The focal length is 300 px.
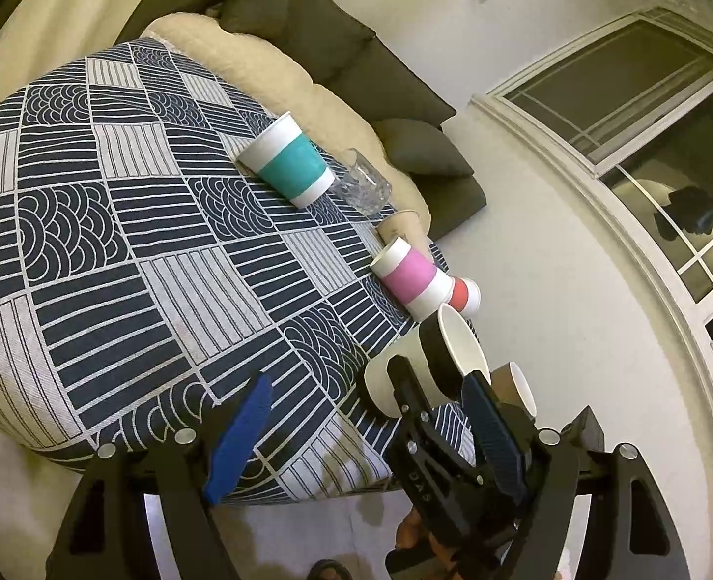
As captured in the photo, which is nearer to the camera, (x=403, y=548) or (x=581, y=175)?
(x=403, y=548)

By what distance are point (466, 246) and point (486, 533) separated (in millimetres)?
1043

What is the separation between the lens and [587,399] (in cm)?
57.7

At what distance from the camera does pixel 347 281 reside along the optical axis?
32.6 centimetres

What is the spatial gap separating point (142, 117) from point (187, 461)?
0.300 meters

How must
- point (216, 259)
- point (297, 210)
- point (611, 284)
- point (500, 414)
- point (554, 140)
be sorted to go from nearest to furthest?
point (500, 414) → point (216, 259) → point (297, 210) → point (611, 284) → point (554, 140)

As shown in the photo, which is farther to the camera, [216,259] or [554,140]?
[554,140]

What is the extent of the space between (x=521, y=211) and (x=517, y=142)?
1.228 ft

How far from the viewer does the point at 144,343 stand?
13.0 cm

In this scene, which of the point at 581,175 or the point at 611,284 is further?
the point at 581,175

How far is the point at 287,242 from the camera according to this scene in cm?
28.2

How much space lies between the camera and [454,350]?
0.654ft

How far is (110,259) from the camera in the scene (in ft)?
0.439

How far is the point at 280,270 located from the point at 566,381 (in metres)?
0.780

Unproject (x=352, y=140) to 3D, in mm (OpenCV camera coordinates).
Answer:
(-17, -460, 859)

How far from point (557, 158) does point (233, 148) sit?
1.086 metres

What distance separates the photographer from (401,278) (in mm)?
358

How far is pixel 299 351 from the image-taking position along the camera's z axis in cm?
21.6

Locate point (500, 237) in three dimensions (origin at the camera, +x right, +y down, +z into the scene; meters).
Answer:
(0.502, -0.185, 0.964)

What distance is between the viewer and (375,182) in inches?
16.34

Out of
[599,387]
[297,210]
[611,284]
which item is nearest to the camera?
[297,210]

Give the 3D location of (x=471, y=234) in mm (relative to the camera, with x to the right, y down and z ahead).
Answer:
(429, -207, 1062)

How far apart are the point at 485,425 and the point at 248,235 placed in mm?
226
